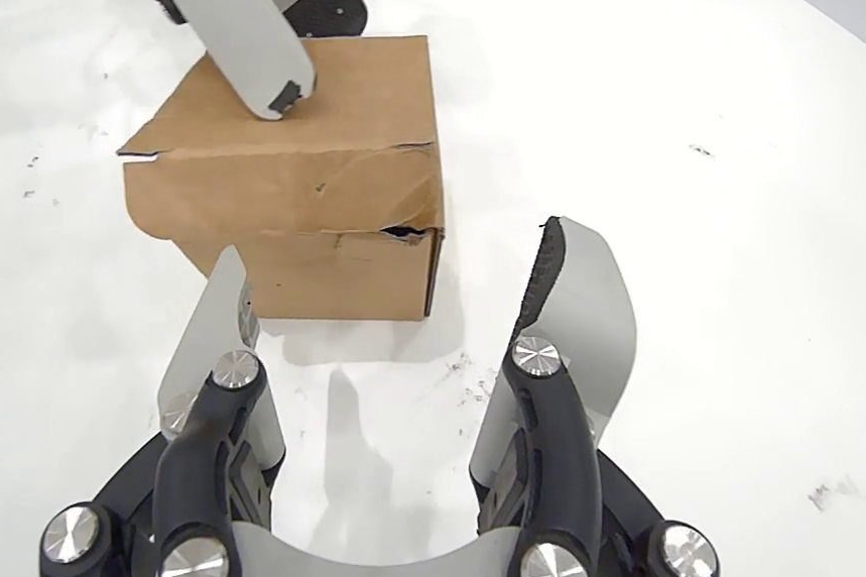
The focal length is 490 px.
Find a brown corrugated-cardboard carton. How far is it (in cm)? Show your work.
Position in the image: (327, 201)
Endpoints: (125, 187), (440, 176)
Size in the image = √((440 - 125)² + (187 - 176)²) = 315 px
Actual size ≈ 8.6 cm
Depth = focal length · actual size / size in the image = 490 · 8.6 / 315 = 13.4 cm
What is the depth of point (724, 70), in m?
0.263
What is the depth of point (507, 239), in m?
0.225
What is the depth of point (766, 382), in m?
0.191
